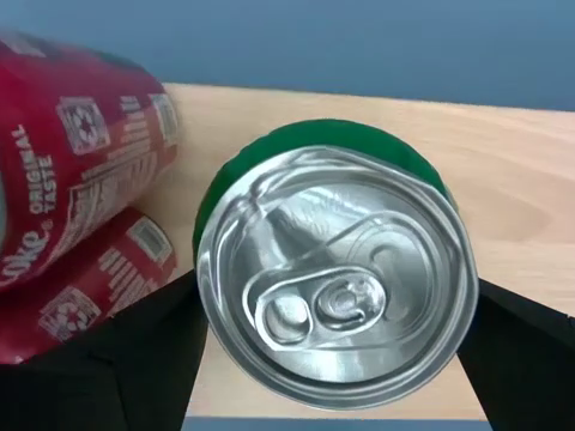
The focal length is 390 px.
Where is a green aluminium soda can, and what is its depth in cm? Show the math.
Pixel: (339, 283)
Edges: (206, 309), (460, 220)
Size in the image = sqrt((460 - 206)**2 + (309 - 220)**2) = 269 px
True size ~ 5.5 cm
Distance from the camera = focal length * true size / size in the image = 390 * 5.5 / 269 = 8.0 cm
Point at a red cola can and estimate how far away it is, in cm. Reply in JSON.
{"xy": [41, 123], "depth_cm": 9.0}
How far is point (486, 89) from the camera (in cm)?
22.7
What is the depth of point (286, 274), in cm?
7.9
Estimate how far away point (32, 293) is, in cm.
11.5
